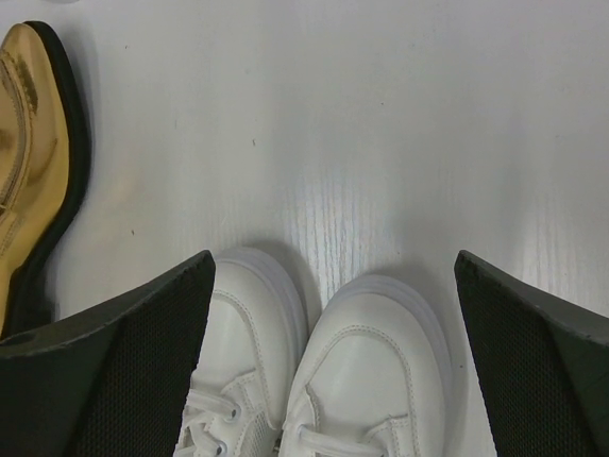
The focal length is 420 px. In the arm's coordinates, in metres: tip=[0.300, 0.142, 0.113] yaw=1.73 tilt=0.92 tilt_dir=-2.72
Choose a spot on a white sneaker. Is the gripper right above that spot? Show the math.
White sneaker: pixel (372, 385)
Spot straight below the gripper: (390, 239)
Offset right in the image ≈ 0.000 m
Offset up in the image ≈ -0.069 m
Image right, in the arm's axes = (cos(yaw), sin(yaw)) = (cos(1.73), sin(1.73)) = (-0.159, 0.987)
Image up, in the arm's axes = (-sin(yaw), cos(yaw)) = (-0.987, -0.159)
Move = offset right × image right + offset up × image up = 0.000 × (-0.159, 0.987) + (-0.069) × (-0.987, -0.159) = (0.068, 0.011) m
Goal = tip + move = (0.300, 0.142) + (0.068, 0.011) = (0.368, 0.153) m
Length of the move = √(0.068² + 0.011²) = 0.069 m
Lined up (within 0.02 m)? 0.069 ≥ 0.02, so no
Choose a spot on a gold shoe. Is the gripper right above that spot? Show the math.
Gold shoe: pixel (44, 124)
Spot straight below the gripper: (390, 239)
Offset right in the image ≈ -0.235 m
Offset up in the image ≈ 0.078 m
Image right, in the arm's axes = (cos(yaw), sin(yaw)) = (cos(1.73), sin(1.73)) = (-0.159, 0.987)
Image up, in the arm's axes = (-sin(yaw), cos(yaw)) = (-0.987, -0.159)
Move = offset right × image right + offset up × image up = -0.235 × (-0.159, 0.987) + 0.078 × (-0.987, -0.159) = (-0.040, -0.244) m
Goal = tip + move = (0.300, 0.142) + (-0.040, -0.244) = (0.260, -0.102) m
Length of the move = √((-0.040)² + (-0.244)²) = 0.247 m
Lined up (within 0.02 m)? 0.247 ≥ 0.02, so no
